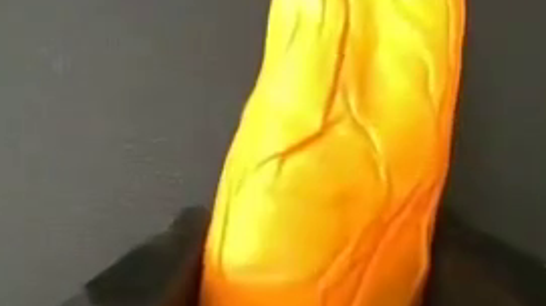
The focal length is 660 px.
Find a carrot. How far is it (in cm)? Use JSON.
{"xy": [333, 178], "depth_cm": 8.4}
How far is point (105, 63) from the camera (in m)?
0.12
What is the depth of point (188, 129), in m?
0.12
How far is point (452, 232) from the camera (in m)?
0.09
